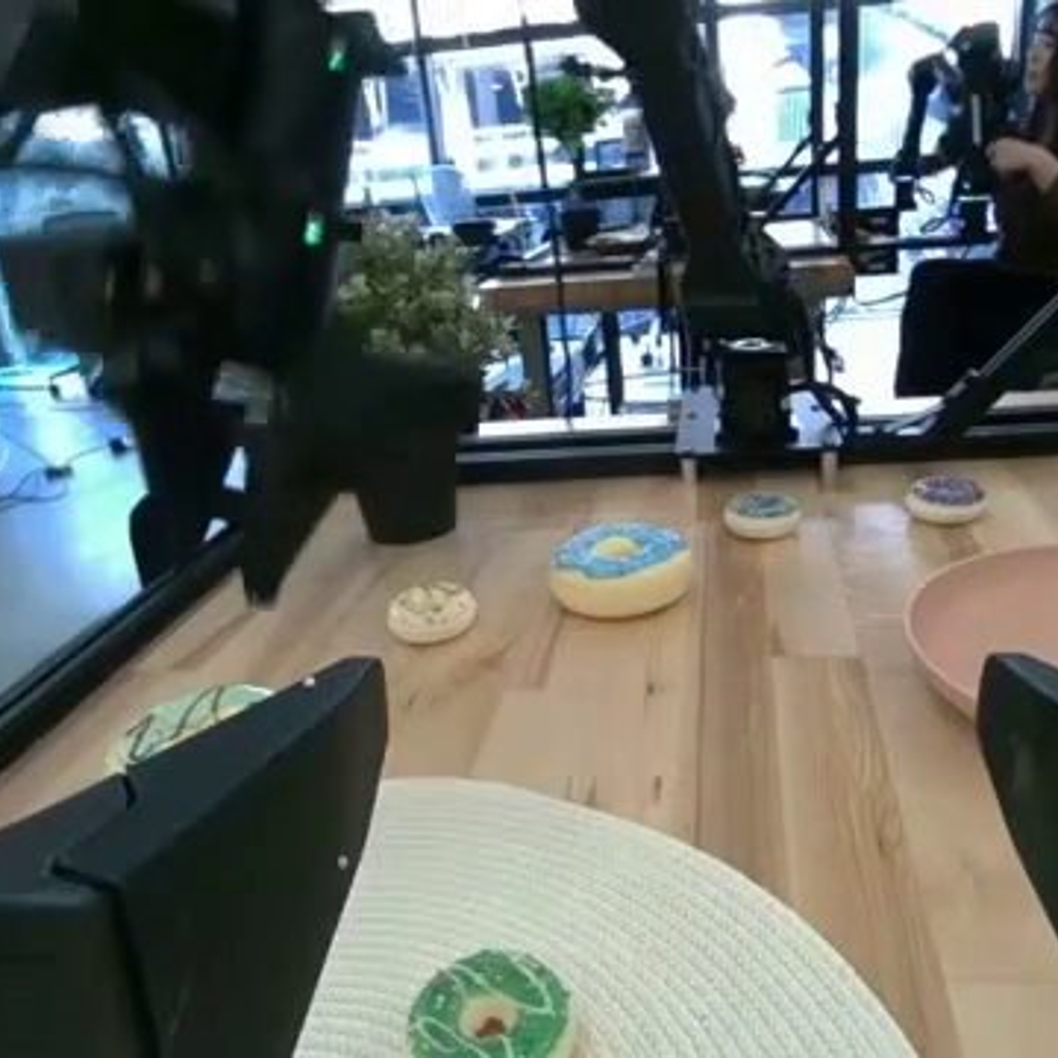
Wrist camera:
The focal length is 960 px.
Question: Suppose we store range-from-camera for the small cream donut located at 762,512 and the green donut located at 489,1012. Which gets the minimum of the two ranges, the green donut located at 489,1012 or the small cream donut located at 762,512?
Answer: the green donut

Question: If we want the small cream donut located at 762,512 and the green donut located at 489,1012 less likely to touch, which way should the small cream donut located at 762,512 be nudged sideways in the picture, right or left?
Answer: right

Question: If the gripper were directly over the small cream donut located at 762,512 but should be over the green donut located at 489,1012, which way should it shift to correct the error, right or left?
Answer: left

